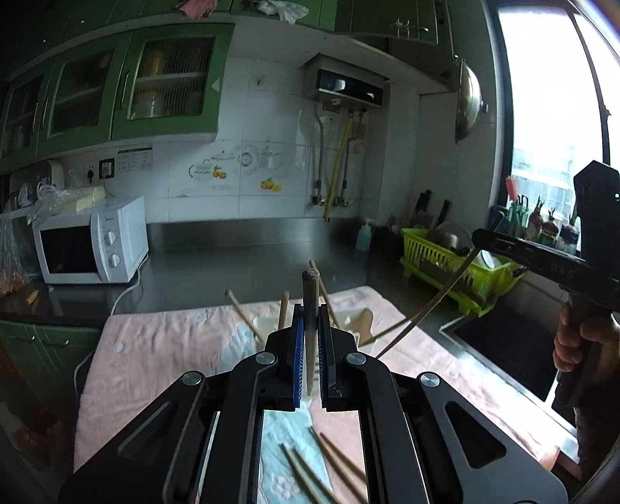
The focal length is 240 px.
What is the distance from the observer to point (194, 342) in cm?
44.2

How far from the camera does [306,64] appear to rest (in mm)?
861

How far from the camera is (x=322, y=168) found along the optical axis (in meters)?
1.133

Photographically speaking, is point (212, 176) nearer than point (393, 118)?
Yes

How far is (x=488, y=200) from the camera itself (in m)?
0.814

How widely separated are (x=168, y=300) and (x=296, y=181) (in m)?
0.790

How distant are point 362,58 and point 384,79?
9.12 inches

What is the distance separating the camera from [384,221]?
1.212 metres

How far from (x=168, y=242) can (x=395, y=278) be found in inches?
38.66

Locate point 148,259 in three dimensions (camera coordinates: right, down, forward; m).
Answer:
(-0.673, 0.034, 0.814)

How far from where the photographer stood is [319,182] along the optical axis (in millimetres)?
1151

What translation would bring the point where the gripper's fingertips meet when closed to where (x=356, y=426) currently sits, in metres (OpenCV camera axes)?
(0.071, 0.247, 0.173)

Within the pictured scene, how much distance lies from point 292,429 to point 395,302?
0.525 meters

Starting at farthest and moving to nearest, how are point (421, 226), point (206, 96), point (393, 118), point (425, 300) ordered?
point (421, 226) → point (393, 118) → point (425, 300) → point (206, 96)

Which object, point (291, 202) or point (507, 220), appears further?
point (291, 202)

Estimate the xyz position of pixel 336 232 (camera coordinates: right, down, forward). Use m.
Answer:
(0.130, -0.101, 1.279)

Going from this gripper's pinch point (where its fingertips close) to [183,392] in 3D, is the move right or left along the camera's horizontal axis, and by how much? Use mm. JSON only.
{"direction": "left", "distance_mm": 41}

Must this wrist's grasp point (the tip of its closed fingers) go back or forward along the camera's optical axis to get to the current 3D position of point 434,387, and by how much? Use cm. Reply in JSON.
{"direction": "back", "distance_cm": 6.9}

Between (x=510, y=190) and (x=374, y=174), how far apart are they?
689 mm

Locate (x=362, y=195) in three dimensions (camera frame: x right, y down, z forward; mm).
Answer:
(271, -301, 1261)

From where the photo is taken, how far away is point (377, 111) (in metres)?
1.061

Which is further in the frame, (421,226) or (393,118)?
(421,226)

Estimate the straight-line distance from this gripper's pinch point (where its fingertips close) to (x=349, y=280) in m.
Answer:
0.726

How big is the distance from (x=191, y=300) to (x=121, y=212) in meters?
0.354

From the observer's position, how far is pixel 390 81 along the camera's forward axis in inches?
36.55

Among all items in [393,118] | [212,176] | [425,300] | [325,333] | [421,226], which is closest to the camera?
[325,333]

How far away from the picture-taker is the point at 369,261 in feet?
3.428
